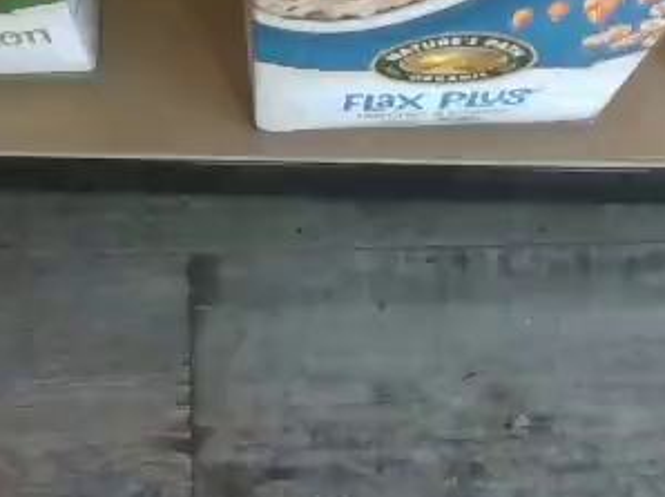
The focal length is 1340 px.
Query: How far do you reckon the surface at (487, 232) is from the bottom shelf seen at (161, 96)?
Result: 0.158 m
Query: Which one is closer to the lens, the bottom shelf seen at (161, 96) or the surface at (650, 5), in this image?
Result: the surface at (650, 5)
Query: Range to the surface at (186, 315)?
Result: 0.560 m
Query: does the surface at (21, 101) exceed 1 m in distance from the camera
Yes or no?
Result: no
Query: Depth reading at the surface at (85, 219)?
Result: 0.564 m
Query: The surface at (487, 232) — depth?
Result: 0.571 m
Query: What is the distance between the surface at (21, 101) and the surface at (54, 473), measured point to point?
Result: 0.158 m
